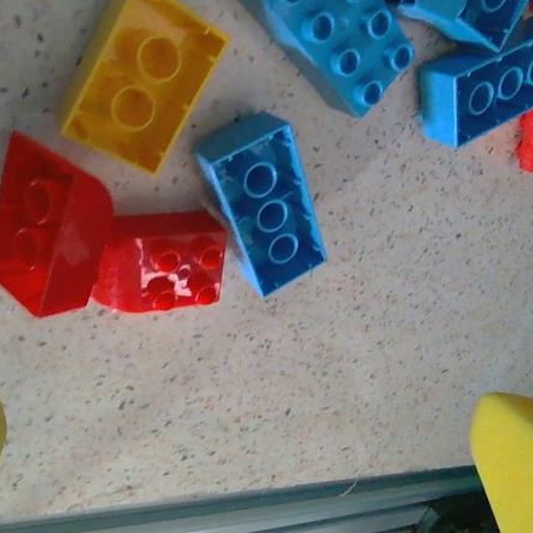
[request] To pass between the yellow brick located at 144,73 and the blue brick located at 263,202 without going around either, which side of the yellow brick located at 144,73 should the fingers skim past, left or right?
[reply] Right.
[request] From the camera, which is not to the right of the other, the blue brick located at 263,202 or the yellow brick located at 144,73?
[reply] The yellow brick.
